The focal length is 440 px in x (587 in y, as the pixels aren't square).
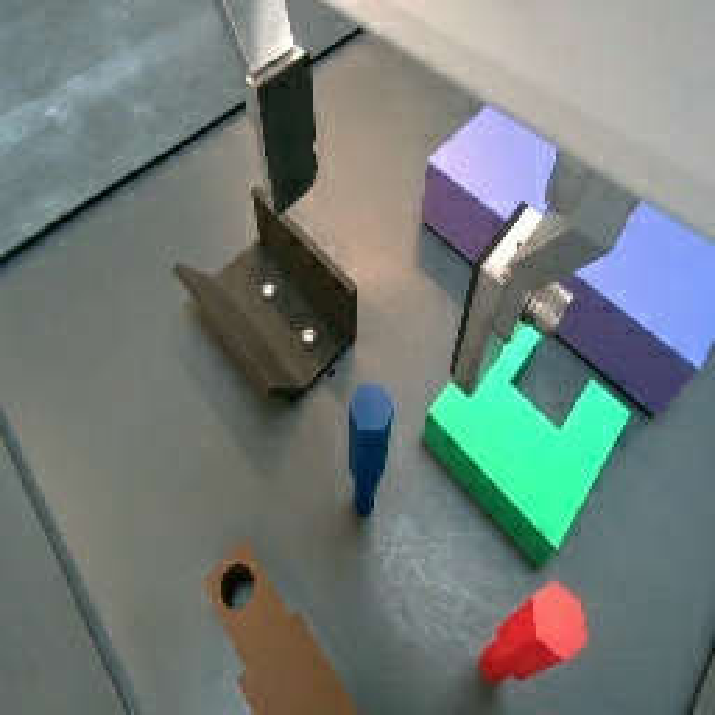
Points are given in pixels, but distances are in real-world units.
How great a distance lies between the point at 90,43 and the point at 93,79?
26 mm

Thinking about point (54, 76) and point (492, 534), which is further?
point (54, 76)

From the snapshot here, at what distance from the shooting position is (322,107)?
0.501 metres

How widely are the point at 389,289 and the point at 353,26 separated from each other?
0.335 metres

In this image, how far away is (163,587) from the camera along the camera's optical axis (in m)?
0.273

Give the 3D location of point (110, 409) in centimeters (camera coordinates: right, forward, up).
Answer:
(-18.1, 32.8, -3.0)

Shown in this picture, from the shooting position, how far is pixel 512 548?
0.285 m

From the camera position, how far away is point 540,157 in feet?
1.240

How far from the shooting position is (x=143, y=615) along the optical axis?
0.266 m

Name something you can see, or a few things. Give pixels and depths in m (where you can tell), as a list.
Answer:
- dark fixture (275, 308): 0.364 m
- purple board (601, 266)

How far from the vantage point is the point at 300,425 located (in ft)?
1.064

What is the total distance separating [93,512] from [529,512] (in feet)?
0.938

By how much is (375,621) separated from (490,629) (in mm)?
70

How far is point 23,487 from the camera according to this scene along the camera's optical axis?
294mm

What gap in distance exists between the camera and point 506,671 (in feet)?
0.715

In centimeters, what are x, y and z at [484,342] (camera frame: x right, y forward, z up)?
(3.8, 12.2, 0.3)

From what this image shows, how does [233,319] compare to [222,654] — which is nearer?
[222,654]
